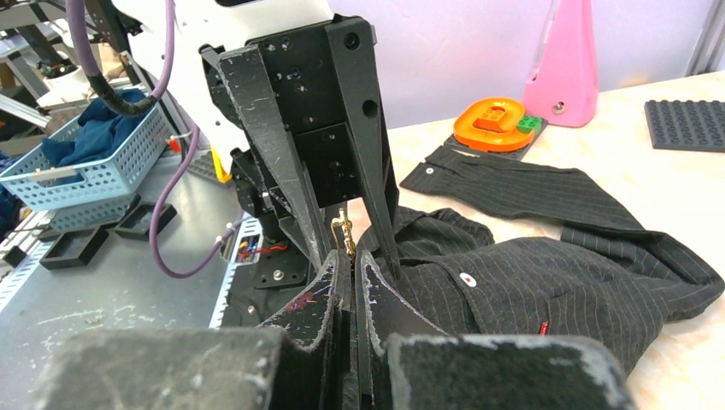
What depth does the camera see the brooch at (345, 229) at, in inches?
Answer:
6.2 in
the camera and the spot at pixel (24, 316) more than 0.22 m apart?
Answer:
yes
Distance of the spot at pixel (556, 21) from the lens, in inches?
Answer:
21.6 in
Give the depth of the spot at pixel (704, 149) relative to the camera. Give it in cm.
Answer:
51.2 cm
